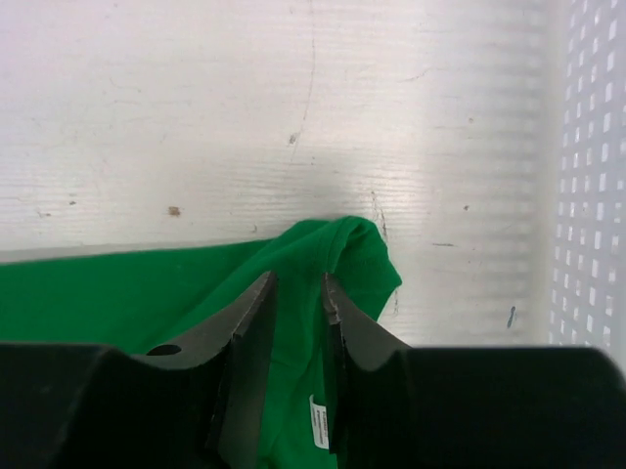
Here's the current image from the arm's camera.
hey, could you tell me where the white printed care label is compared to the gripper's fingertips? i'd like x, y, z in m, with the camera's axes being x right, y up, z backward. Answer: 0.009, -0.075, -0.055
